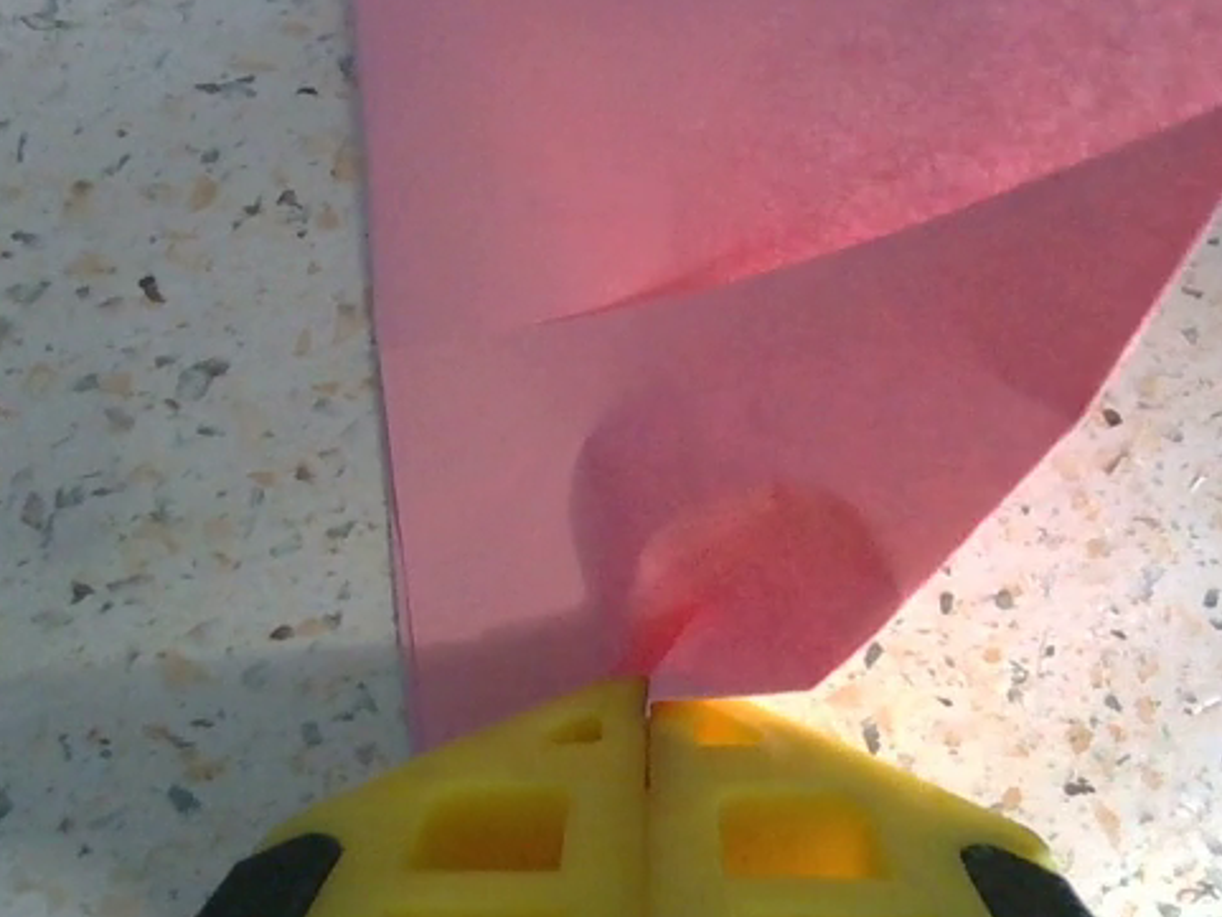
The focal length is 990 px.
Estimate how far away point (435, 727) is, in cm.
9.8
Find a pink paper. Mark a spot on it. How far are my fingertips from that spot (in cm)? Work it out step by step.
Where the fingertips would meet: pixel (645, 737), depth ~ 9.3 cm
Pink paper: pixel (811, 107), depth ~ 12.1 cm
Ahead = object depth - fingertip depth = 12.1 - 9.3 = 2.8 cm
Right of the fingertips ~ 2.1 cm
Down from the fingertips ~ -6.7 cm
Distance = sqrt(ahead**2 + right**2 + down**2) = sqrt(2.8**2 + 2.1**2 + (-6.7)**2) = 7.6 cm
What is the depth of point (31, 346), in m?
0.105
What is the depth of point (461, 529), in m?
0.103
